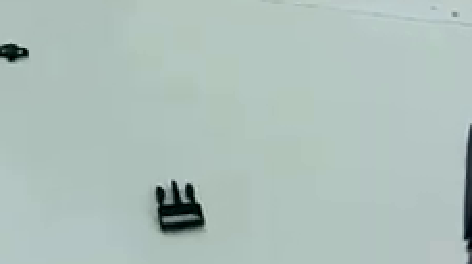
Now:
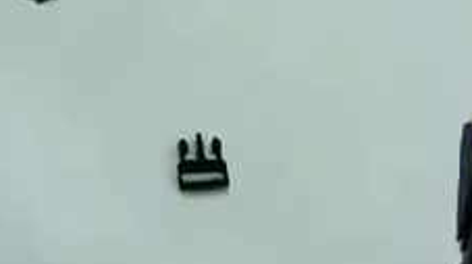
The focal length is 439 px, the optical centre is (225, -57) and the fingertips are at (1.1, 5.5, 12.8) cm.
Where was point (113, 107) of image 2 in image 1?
[93, 159]
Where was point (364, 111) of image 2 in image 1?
[322, 155]
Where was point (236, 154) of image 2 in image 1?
[210, 199]
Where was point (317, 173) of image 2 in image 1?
[281, 211]
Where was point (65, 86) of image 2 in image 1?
[46, 140]
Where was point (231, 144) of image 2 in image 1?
[203, 188]
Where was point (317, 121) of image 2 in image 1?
[279, 166]
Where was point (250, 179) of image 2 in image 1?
[226, 221]
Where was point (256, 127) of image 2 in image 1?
[227, 173]
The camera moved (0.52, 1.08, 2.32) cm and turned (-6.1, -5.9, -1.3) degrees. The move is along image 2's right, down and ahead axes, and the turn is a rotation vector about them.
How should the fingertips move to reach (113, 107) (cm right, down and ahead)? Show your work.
In image 1: (93, 159)
Lens distortion: too large to triangulate
Depth ≈ 21.0 cm
Right of the camera ≈ -5.8 cm
Down from the camera ≈ 8.4 cm
From the fingertips = (right, down, depth) − fingertips = (-5.8, 8.4, 21.0) − (1.1, 5.5, 12.8) = (-6.9, 2.9, 8.2) cm
Between the fingers? no
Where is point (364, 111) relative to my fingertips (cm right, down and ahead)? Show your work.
In image 1: (322, 155)
Lens distortion: too large to triangulate
Depth ≈ 20.6 cm
Right of the camera ≈ 7.2 cm
Down from the camera ≈ 8.6 cm
From the fingertips = (right, down, depth) − fingertips = (7.2, 8.6, 20.6) − (1.1, 5.5, 12.8) = (6.1, 3.1, 7.8) cm
Between the fingers? no
